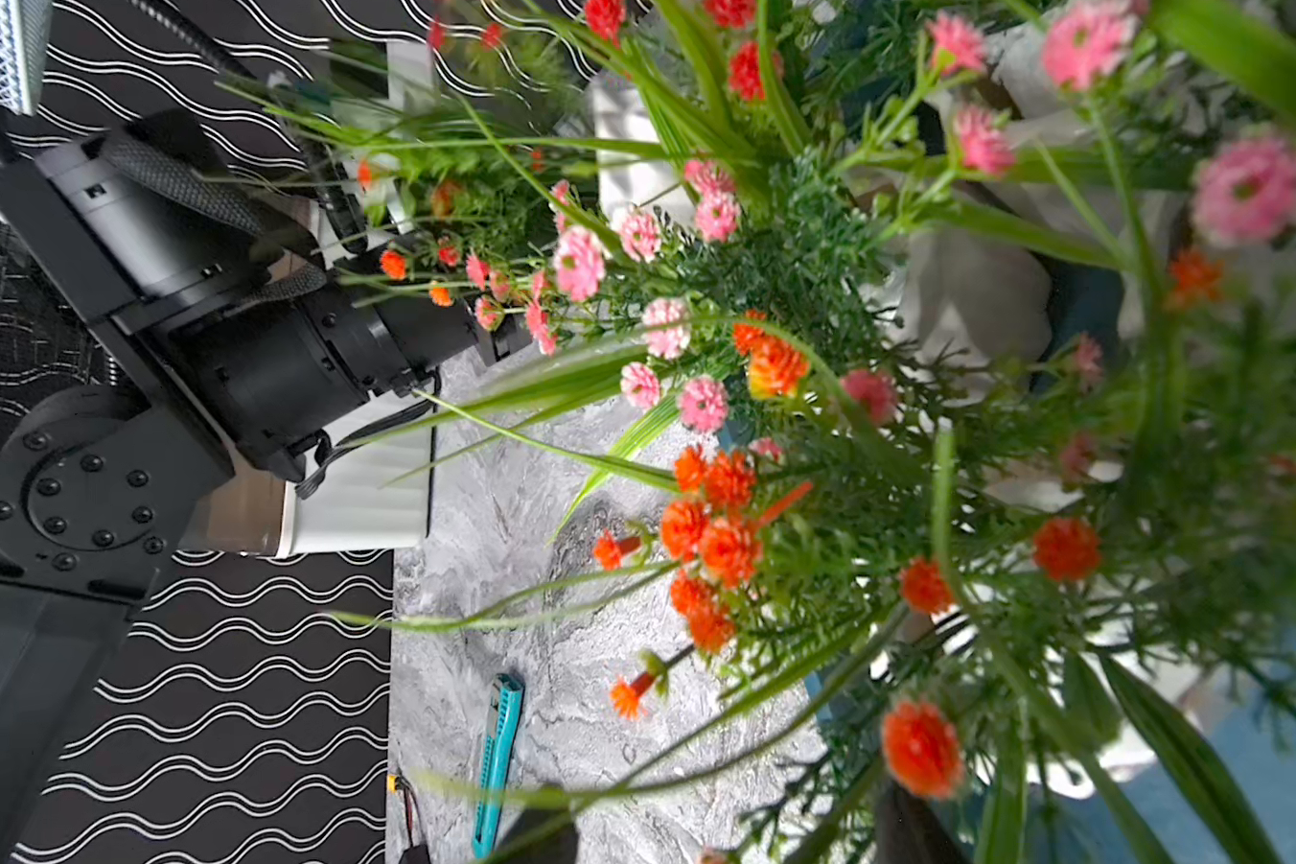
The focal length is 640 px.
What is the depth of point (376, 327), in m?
0.319
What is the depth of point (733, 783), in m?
0.325
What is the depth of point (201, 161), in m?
0.283
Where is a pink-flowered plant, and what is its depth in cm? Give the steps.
Location: (1257, 176)
Endpoints: (1227, 144), (1279, 233)
Apparent size = √((1279 − 1227)² + (233 − 144)²) = 103 px
True size ≈ 1.1 cm
Depth = focal length × true size ÷ apparent size = 640 × 1.1 ÷ 103 = 6.8 cm
